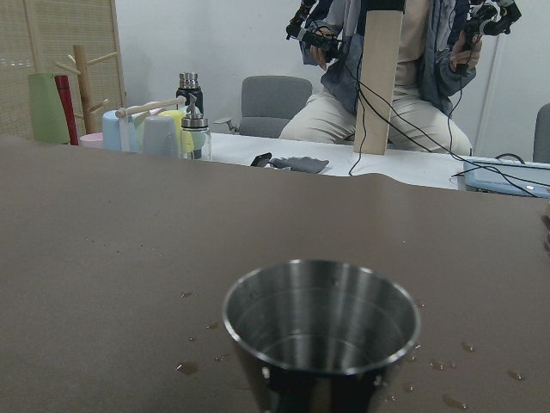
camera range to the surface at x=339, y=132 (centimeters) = 150.2
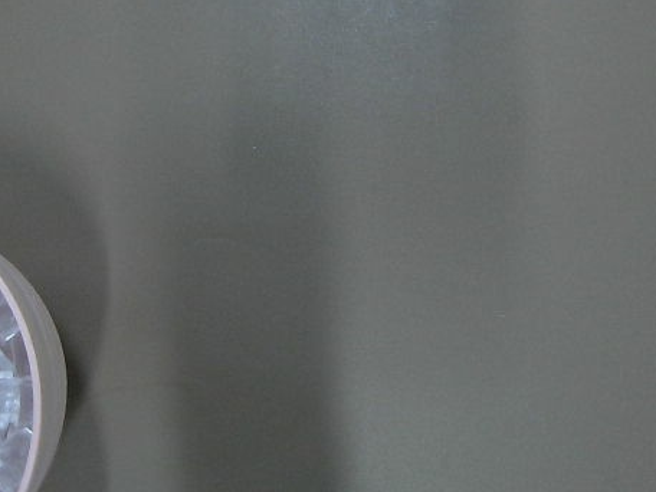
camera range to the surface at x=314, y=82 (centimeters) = 39.4
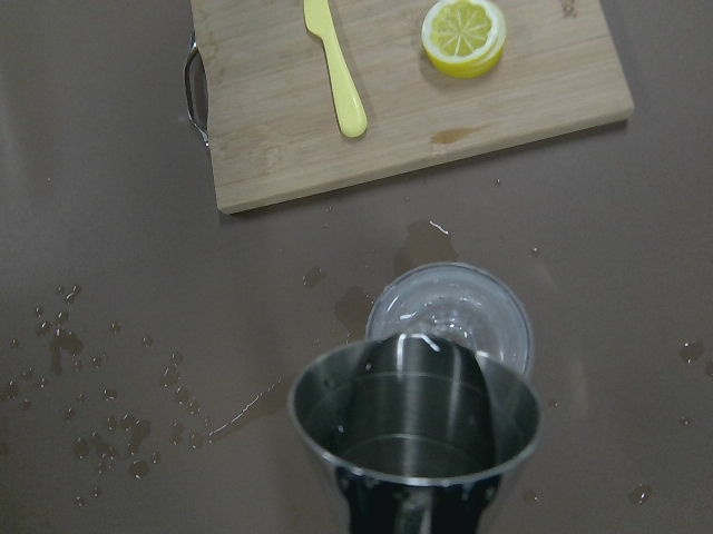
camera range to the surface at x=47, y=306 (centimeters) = 46.3
